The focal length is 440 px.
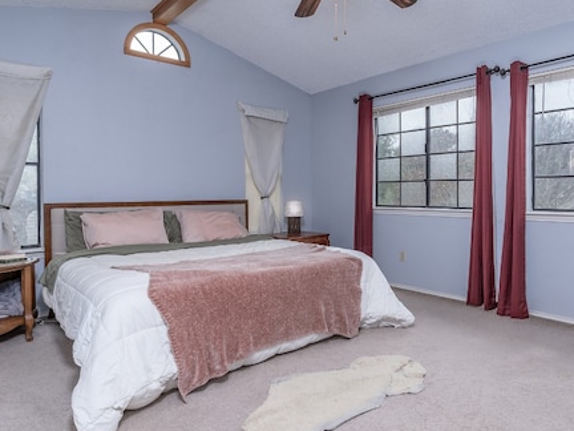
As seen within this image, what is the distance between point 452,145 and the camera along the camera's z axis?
423 cm

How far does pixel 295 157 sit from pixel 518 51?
2.86 meters

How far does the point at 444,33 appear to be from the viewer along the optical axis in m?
3.74

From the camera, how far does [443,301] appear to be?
406 centimetres

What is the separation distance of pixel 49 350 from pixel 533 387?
3.06m

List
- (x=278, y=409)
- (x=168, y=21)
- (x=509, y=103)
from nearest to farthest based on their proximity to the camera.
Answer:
(x=278, y=409), (x=509, y=103), (x=168, y=21)

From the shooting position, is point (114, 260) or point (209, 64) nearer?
point (114, 260)

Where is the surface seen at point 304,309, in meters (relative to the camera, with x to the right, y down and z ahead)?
(0.12, 0.60, 2.82)

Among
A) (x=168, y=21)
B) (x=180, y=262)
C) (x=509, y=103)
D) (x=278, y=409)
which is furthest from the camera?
(x=168, y=21)

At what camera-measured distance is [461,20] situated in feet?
11.4

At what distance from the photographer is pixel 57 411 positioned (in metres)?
2.26

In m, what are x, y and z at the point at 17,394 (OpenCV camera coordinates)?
(-1.39, 0.94, 2.49)

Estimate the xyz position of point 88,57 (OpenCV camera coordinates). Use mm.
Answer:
(-1744, -1405, 4121)

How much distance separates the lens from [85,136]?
414cm

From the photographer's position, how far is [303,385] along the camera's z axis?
2.33m

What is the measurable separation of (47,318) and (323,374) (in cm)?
260

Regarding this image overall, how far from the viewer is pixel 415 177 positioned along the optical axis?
4.60 m

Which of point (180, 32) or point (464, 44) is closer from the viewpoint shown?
point (464, 44)

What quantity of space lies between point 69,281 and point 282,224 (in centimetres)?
290

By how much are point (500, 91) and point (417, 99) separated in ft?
2.91

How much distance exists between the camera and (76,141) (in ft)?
13.5

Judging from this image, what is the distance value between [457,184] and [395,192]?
81 cm
